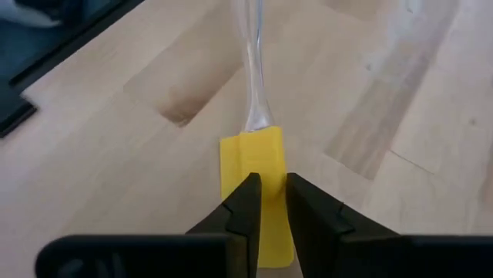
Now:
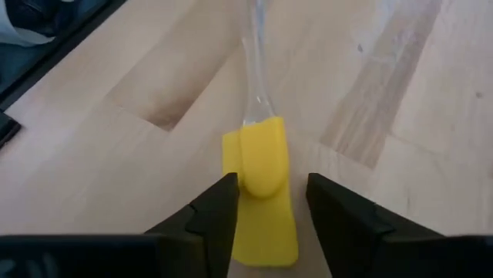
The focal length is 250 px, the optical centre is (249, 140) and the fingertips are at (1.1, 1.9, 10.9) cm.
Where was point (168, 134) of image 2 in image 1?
[180, 131]
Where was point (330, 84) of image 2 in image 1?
[338, 98]
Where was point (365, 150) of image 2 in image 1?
[366, 163]
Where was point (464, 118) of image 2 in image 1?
[457, 142]
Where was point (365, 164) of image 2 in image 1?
[365, 176]
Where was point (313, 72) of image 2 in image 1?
[323, 86]
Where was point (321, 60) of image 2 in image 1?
[331, 75]
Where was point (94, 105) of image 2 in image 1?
[109, 94]
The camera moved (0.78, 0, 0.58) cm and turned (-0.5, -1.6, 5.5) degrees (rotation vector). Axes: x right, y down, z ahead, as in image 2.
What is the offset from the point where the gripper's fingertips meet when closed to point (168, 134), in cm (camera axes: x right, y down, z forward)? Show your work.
Match in image 1: (180, 131)
Lens distortion: small
Without the rotation = (180, 131) rotated by (0.5, 1.6, -5.5) degrees = (187, 135)
Disparity in x = 187 - 168 = 19 px
Pixels from centre = 187 - 249 = -62 px
Depth = (focal length × move right - pixels from centre × move ahead) / disparity = (250 × 0.78 - (-62) × 0.58) / 19 = (195 - (-35.96)) / 19 = 230.96 / 19 = 12.2 cm
Right of the camera = (x - centre x) × depth / focal length = (168 - 249) × 12.2 / 250 = -4.0 cm
Down from the camera = (y - centre y) × depth / focal length = (134 - 140) × 12.2 / 250 = -0.3 cm
From the fingertips = (right, down, depth) - fingertips = (-4.0, -0.3, 12.2) - (1.1, 1.9, 10.9) = (-5.1, -2.2, 1.3) cm
Between the fingers? no
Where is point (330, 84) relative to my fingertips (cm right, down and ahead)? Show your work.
Match in image 1: (338, 98)
Lens distortion: small
Without the rotation = (338, 98) rotated by (0.5, 1.6, -5.5) degrees = (341, 87)
Disparity in x = 341 - 330 = 11 px
Pixels from centre = 341 - 249 = 92 px
Depth = (focal length × move right - pixels from centre × move ahead) / disparity = (250 × 0.78 - 92 × 0.58) / 11 = (195 - 53.36) / 11 = 141.64 / 11 = 12.9 cm
Right of the camera = (x - centre x) × depth / focal length = (330 - 249) × 12.9 / 250 = 4.2 cm
Down from the camera = (y - centre y) × depth / focal length = (84 - 140) × 12.9 / 250 = -2.9 cm
From the fingertips = (right, down, depth) - fingertips = (4.2, -2.9, 12.9) - (1.1, 1.9, 10.9) = (3.1, -4.8, 2.0) cm
Between the fingers? no
